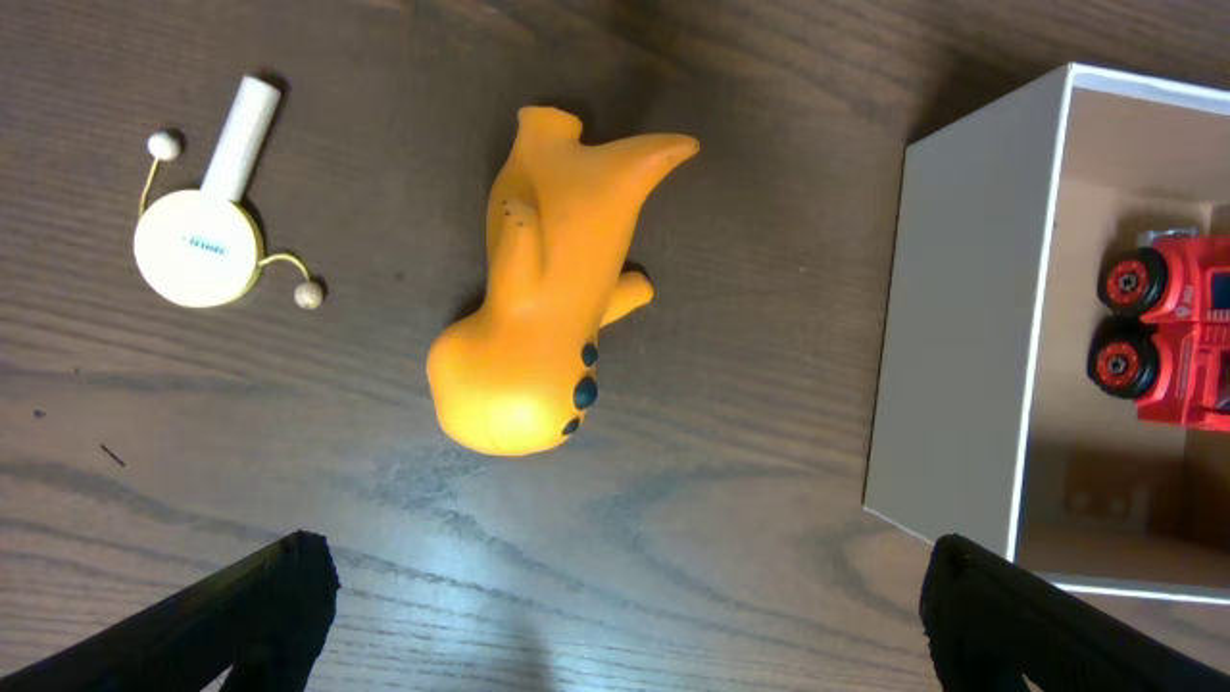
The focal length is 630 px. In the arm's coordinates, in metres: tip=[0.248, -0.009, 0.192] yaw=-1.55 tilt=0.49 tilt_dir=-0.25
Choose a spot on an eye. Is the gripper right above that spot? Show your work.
Eye: pixel (587, 387)
Spot straight below the gripper: (562, 438)
Error right in the image: about 0.008 m
Error up in the image: about 0.020 m
Image right, in the arm's axes = (cos(yaw), sin(yaw)) = (cos(-1.55), sin(-1.55)) = (0.021, -1.000)
Image up, in the arm's axes = (-sin(yaw), cos(yaw)) = (1.000, 0.021)
Move = error right * image right + error up * image up = 0.008 * (0.021, -1.000) + 0.020 * (1.000, 0.021) = (0.020, -0.008) m
Target = tip + move = (0.248, -0.009) + (0.020, -0.008) = (0.268, -0.017) m
Length of the move = sqrt(0.020^2 + (-0.008)^2) = 0.022 m
Lined up (within 0.02 m)? 0.022 >= 0.02, so no
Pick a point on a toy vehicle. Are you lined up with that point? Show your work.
Toy vehicle: pixel (1159, 354)
Spot straight below the gripper: (562, 438)
Error right in the image: about 0.287 m
Error up in the image: about 0.035 m
Image right, in the arm's axes = (cos(yaw), sin(yaw)) = (cos(-1.55), sin(-1.55)) = (0.021, -1.000)
Image up, in the arm's axes = (-sin(yaw), cos(yaw)) = (1.000, 0.021)
Move = error right * image right + error up * image up = 0.287 * (0.021, -1.000) + 0.035 * (1.000, 0.021) = (0.041, -0.286) m
Target = tip + move = (0.248, -0.009) + (0.041, -0.286) = (0.289, -0.295) m
Length of the move = sqrt(0.041^2 + (-0.286)^2) = 0.289 m
Lined up (within 0.02 m)? 0.289 >= 0.02, so no
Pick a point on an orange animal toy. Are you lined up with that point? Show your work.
Orange animal toy: pixel (514, 356)
Spot straight below the gripper: (562, 438)
Error right in the image: about -0.019 m
Error up in the image: about 0.031 m
Image right, in the arm's axes = (cos(yaw), sin(yaw)) = (cos(-1.55), sin(-1.55)) = (0.021, -1.000)
Image up, in the arm's axes = (-sin(yaw), cos(yaw)) = (1.000, 0.021)
Move = error right * image right + error up * image up = -0.019 * (0.021, -1.000) + 0.031 * (1.000, 0.021) = (0.031, 0.020) m
Target = tip + move = (0.248, -0.009) + (0.031, 0.020) = (0.279, 0.011) m
Length of the move = sqrt(0.031^2 + 0.020^2) = 0.037 m
Lined up (within 0.02 m)? 0.037 >= 0.02, so no
